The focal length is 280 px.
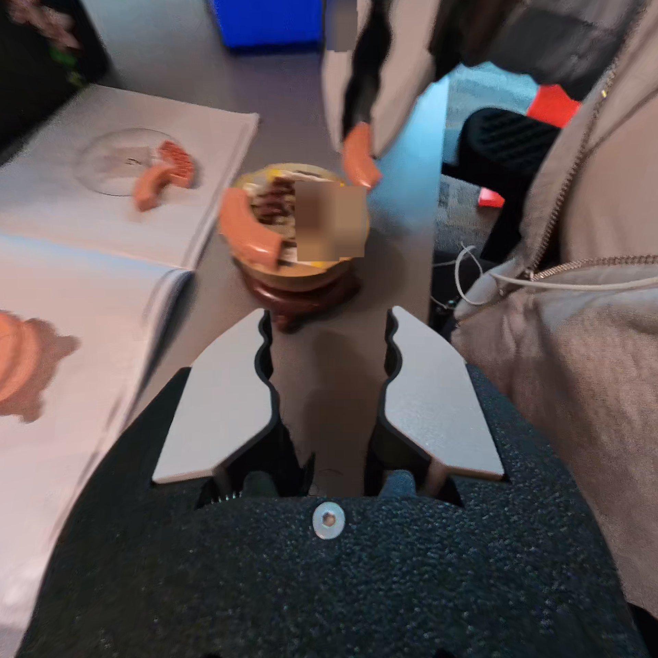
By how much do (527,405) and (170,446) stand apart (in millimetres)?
188

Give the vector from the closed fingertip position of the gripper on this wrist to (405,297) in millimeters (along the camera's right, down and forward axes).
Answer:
(59, -15, 70)

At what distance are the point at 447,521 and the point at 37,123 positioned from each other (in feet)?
1.353

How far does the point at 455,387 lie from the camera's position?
0.081 meters

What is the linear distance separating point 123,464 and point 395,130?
209 millimetres

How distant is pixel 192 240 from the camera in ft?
0.709

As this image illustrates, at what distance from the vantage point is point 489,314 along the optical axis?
0.700 feet

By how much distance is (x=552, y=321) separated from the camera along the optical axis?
144mm

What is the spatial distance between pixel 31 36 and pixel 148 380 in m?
0.309

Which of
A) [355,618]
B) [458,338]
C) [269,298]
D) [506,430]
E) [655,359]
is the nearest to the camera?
[355,618]

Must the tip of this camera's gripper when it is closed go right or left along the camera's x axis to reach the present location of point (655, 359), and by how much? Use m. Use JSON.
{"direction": "right", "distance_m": 0.117}

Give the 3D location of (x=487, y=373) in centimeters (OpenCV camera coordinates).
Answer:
(11.7, 3.3, 20.3)

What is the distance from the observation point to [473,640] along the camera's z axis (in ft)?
0.122

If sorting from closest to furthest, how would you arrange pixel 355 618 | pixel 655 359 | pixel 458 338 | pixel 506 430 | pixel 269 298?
pixel 355 618 < pixel 506 430 < pixel 655 359 < pixel 269 298 < pixel 458 338

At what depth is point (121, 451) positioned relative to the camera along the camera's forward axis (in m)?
0.066

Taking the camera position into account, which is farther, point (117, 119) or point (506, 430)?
point (117, 119)

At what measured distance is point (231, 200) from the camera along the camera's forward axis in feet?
0.475

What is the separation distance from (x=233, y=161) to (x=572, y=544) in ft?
1.029

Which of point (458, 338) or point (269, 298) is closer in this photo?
point (269, 298)

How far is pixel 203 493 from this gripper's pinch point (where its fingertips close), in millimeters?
100

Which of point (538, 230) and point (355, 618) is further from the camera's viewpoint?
point (538, 230)

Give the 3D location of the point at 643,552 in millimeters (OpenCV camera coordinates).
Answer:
(134, 95, 117)

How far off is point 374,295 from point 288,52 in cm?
35.7

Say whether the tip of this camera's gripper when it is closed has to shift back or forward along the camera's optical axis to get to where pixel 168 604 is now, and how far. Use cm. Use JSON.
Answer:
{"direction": "back", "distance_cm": 10.3}

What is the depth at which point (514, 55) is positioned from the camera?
0.741 ft

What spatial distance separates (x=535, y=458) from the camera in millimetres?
63

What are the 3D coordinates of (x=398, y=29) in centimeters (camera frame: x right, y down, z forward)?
(4.0, -17.2, 15.9)
